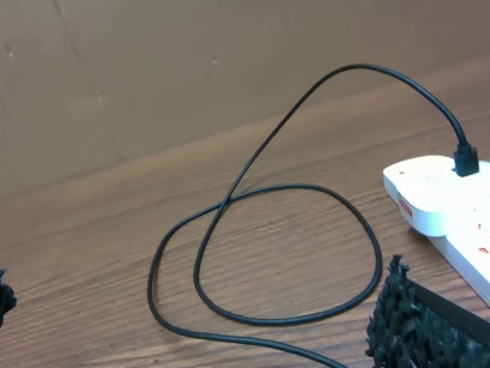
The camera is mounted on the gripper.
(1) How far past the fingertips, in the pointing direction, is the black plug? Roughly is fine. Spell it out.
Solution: Seven inches
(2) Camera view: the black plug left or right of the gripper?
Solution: Right
